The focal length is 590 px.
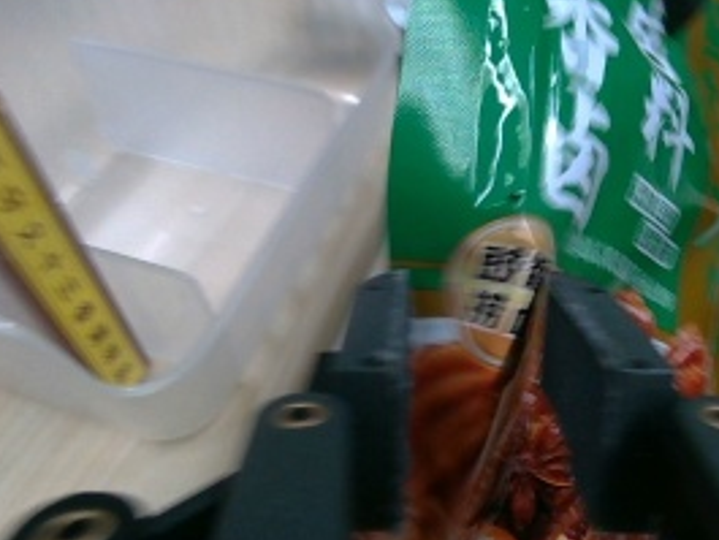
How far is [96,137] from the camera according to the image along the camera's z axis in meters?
0.319

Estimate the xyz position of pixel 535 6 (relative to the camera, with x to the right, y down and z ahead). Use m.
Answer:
(0.039, -0.059, 0.129)

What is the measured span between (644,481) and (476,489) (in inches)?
1.48

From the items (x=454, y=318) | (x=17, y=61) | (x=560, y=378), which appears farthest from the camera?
(x=17, y=61)

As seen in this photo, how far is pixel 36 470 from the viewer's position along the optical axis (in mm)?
217

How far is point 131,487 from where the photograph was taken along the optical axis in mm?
210

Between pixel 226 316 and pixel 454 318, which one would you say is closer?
pixel 454 318

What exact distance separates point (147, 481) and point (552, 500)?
0.158 meters

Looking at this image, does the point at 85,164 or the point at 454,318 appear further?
the point at 85,164

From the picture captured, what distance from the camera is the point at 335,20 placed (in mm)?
324

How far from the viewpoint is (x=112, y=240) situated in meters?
0.287

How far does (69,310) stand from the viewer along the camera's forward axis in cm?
18.7

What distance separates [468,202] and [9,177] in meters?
0.115

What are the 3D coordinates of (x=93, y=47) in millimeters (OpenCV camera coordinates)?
(-119, -100, 283)

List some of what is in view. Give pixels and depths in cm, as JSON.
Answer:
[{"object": "bag", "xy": [557, 134], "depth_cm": 13.0}]

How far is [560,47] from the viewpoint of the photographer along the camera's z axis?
0.432 feet

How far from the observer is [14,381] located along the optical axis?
210 millimetres

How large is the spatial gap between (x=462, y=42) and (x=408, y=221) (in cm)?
4.1
